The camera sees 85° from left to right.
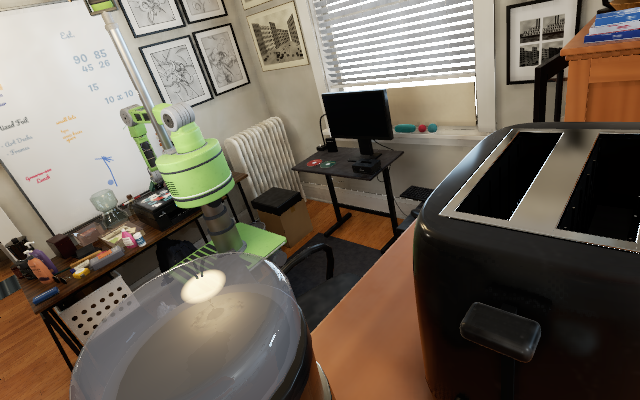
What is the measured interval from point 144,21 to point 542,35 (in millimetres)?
2535

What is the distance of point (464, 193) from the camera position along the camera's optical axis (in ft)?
0.796

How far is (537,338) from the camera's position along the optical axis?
0.553 ft

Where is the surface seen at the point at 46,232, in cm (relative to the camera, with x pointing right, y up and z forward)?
(-178.9, -21.3, 229.8)

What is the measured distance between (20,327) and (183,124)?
8.485 ft

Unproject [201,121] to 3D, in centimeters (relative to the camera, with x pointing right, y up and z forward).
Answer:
(-99.9, 66.2, 296.3)

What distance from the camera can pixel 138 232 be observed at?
2066 millimetres

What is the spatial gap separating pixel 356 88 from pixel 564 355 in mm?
3596

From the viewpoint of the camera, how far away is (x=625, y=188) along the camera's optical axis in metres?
0.278

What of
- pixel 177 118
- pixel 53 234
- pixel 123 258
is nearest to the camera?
pixel 177 118

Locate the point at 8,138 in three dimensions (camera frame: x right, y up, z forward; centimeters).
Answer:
(-184.9, 36.5, 208.6)

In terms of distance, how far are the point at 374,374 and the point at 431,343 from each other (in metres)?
0.105

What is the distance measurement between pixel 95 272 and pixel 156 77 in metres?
1.499

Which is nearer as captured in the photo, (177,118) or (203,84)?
(177,118)

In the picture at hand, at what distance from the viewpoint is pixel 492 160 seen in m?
0.274

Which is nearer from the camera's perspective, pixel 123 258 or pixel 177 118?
pixel 177 118

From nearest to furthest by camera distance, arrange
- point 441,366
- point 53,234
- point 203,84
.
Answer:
point 441,366
point 53,234
point 203,84

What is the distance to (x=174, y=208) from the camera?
2196 millimetres

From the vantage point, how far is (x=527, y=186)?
328 mm

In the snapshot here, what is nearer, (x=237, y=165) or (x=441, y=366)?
(x=441, y=366)

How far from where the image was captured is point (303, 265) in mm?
2720

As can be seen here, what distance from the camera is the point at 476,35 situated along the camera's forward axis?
1917 mm

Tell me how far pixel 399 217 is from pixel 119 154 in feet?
7.262
